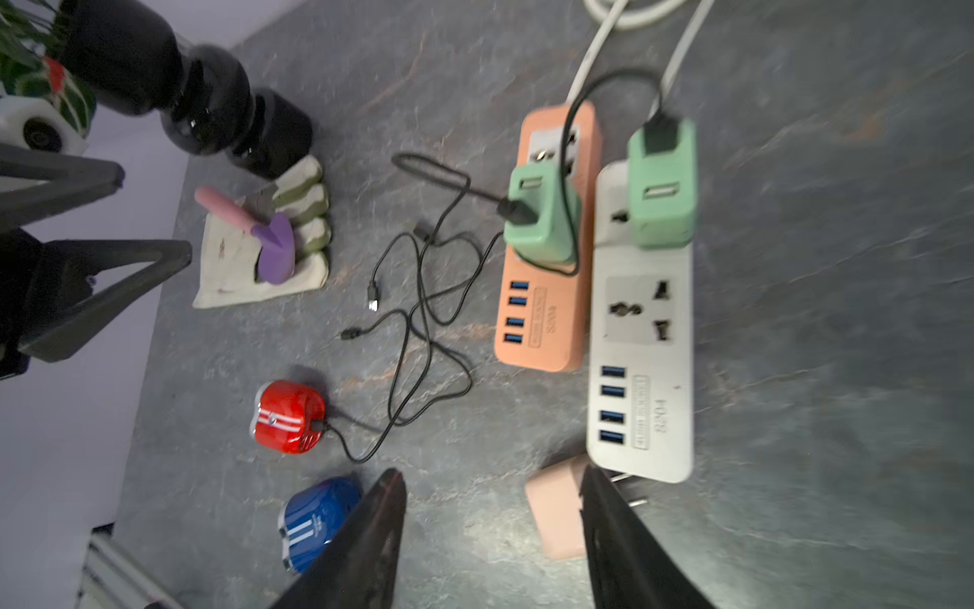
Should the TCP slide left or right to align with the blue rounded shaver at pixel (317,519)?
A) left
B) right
A
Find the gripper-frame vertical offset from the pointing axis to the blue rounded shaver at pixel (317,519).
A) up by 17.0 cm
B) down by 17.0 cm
B
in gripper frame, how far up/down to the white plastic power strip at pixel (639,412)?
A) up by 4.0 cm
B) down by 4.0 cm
B
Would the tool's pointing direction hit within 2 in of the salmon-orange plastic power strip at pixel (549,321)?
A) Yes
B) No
A
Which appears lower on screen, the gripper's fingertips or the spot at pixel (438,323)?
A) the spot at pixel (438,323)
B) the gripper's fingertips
B
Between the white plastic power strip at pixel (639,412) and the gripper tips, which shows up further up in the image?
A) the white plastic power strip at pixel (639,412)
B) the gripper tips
A
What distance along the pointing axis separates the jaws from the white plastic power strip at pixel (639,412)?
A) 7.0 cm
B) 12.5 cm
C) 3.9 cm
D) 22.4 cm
A
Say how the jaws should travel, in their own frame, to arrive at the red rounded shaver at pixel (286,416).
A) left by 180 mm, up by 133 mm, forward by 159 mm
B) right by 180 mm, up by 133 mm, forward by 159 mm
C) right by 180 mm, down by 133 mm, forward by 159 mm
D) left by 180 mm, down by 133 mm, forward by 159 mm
D
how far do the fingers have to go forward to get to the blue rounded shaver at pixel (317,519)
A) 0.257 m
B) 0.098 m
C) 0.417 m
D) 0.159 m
B
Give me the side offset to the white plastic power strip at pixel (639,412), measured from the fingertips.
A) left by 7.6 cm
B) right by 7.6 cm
B
